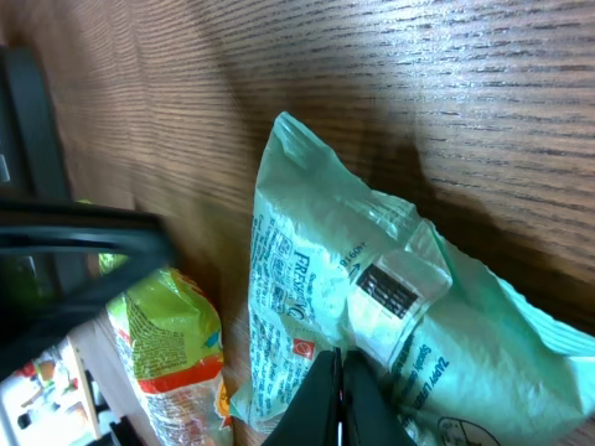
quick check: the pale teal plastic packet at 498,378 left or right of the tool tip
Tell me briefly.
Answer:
Looks like right.
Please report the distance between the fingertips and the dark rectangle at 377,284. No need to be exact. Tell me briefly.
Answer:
0.03 m.
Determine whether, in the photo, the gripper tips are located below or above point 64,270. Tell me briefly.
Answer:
In the photo, the gripper tips are below point 64,270.
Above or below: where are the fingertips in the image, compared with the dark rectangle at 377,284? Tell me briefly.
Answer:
In the image, the fingertips are below the dark rectangle at 377,284.
